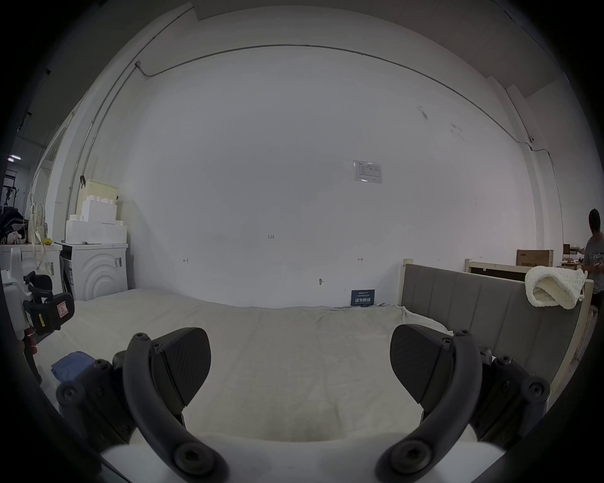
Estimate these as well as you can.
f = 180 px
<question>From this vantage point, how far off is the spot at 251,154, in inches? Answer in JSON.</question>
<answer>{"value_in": 45.9}</answer>
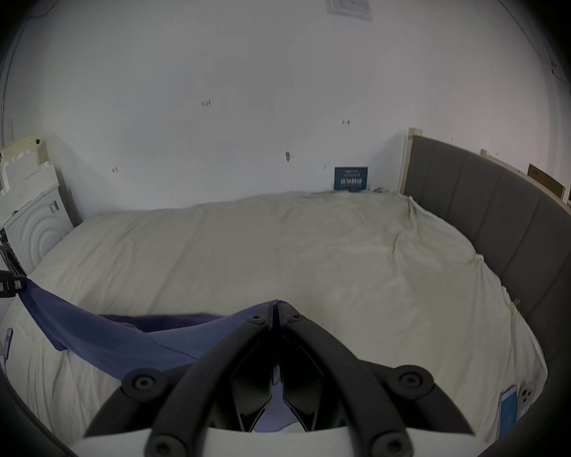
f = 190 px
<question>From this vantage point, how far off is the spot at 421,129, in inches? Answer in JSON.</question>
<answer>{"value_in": 29.7}</answer>
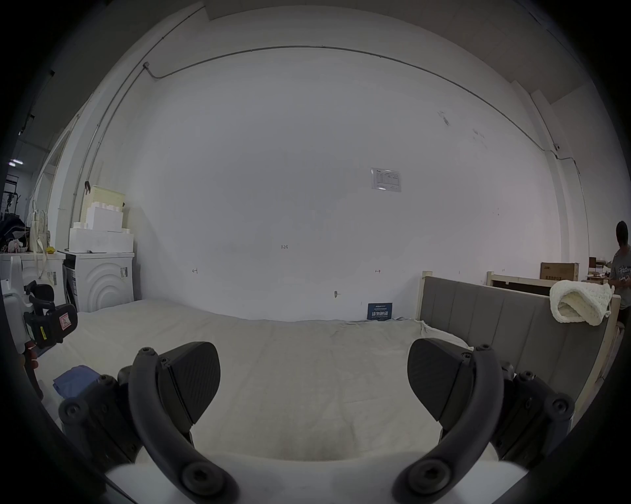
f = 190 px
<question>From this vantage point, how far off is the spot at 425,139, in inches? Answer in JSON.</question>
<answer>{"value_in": 47.8}</answer>
